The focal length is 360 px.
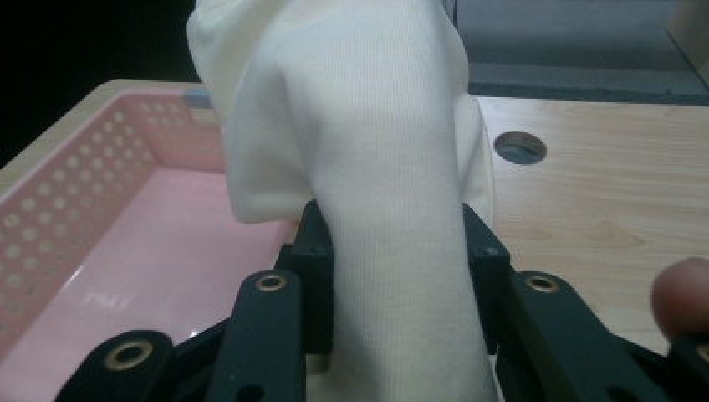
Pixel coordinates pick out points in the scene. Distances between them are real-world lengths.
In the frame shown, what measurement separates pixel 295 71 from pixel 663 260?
0.311 meters

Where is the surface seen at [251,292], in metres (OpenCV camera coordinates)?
(-0.019, 0.017, 0.067)

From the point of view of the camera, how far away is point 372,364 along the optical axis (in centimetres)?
6.8

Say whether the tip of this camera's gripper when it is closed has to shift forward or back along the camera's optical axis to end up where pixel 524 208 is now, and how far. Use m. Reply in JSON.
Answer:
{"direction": "forward", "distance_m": 0.194}

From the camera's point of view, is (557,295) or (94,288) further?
(94,288)

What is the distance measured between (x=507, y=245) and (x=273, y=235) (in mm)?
190

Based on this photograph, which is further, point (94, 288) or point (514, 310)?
point (94, 288)

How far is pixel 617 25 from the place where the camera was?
1.313 metres

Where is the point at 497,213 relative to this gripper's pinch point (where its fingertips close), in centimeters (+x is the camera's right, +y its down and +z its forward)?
(11.2, 0.4, 19.3)

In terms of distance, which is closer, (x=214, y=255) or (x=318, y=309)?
(x=318, y=309)

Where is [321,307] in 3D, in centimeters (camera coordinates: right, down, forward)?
(-0.7, 2.2, 7.6)

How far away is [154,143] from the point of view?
357mm

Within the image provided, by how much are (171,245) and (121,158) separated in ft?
0.320

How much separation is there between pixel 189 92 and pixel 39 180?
129 mm

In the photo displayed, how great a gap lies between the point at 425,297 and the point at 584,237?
0.274m

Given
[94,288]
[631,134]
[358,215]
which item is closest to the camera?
[358,215]

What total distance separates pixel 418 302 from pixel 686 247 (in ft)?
1.031

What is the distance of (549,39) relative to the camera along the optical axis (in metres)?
1.382

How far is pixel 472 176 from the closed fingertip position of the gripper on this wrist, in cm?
3.9

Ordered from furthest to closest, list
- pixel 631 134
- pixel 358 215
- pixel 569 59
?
pixel 569 59
pixel 631 134
pixel 358 215

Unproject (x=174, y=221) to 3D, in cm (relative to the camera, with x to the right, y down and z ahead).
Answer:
(-16.1, 1.9, 32.5)

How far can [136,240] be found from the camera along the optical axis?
31.5 centimetres

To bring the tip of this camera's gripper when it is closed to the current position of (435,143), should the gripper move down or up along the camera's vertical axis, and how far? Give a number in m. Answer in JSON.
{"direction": "up", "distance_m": 0.019}

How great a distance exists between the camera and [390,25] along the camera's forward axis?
0.279ft

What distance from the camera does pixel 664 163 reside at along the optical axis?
32.4 centimetres

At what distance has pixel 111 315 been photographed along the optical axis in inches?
10.68

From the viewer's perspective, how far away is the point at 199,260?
295 mm
